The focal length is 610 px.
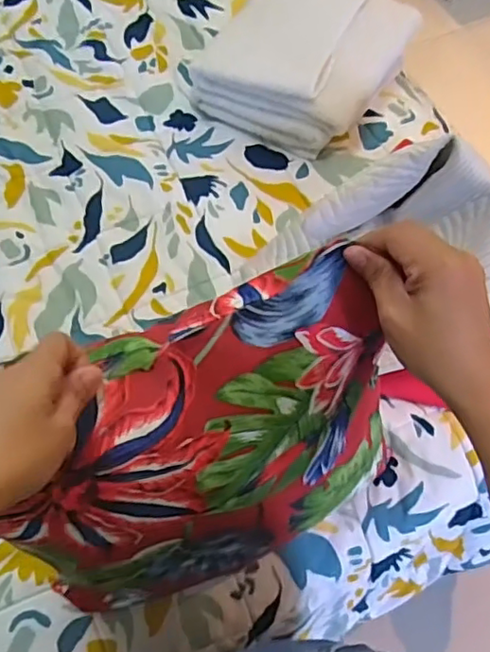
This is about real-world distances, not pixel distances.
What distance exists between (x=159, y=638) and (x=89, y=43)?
0.887 metres

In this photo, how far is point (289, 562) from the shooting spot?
2.164 ft

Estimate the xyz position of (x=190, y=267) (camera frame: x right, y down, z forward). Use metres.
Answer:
(-0.072, -0.078, 0.812)

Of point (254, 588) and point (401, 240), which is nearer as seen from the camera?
point (401, 240)

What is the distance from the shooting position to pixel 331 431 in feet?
1.531

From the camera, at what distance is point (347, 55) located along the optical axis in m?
0.852

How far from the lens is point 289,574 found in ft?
2.175

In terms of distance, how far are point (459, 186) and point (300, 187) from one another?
0.791 ft

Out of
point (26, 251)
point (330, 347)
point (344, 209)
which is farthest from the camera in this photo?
point (26, 251)

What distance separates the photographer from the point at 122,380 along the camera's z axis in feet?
1.308

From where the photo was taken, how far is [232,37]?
94.0 centimetres

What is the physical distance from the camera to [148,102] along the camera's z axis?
37.37 inches

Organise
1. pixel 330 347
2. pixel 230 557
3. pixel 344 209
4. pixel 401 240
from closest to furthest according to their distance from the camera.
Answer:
1. pixel 401 240
2. pixel 330 347
3. pixel 230 557
4. pixel 344 209

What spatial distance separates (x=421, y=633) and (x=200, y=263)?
785mm

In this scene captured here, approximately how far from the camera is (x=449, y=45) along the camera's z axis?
6.104 feet

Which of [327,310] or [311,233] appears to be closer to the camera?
[327,310]

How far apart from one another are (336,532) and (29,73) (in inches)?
32.65

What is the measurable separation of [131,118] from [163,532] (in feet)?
2.276

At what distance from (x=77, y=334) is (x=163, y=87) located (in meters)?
0.442

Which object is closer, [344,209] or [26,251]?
[344,209]

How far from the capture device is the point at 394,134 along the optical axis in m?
0.903

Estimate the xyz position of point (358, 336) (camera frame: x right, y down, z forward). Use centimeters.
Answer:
(7.9, 0.8, 42.7)

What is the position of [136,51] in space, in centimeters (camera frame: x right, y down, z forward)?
(-17.8, -45.3, 99.4)
